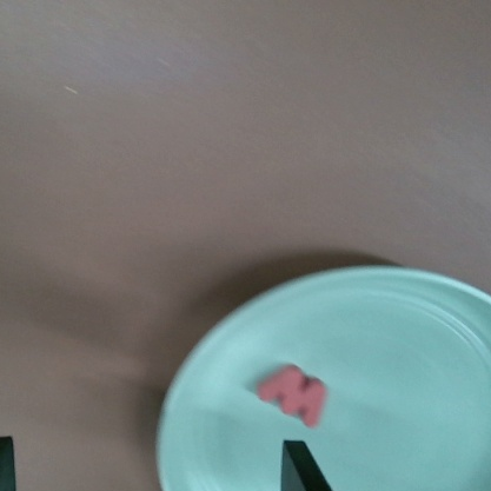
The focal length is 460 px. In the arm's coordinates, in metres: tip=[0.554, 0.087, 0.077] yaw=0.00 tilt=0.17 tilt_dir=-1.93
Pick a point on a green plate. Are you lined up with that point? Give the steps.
Green plate: at (415, 355)
Where the gripper would land: (169, 356)
Gap right in the image ≈ 0.125 m
Gap up in the image ≈ 0.005 m
Image right, in the arm's axes = (cos(yaw), sin(yaw)) = (cos(0.00), sin(0.00)) = (1.000, 0.000)
Image up, in the arm's axes = (-sin(yaw), cos(yaw)) = (0.000, 1.000)
Move = gap right × image right + gap up × image up = 0.125 × (1.000, 0.000) + 0.005 × (0.000, 1.000) = (0.125, 0.005) m
New position = tip + move = (0.554, 0.087) + (0.125, 0.005) = (0.679, 0.092) m
Length of the move = √(0.125² + 0.005²) = 0.125 m
Lined up (within 0.02 m)? 0.125 ≥ 0.02, so no
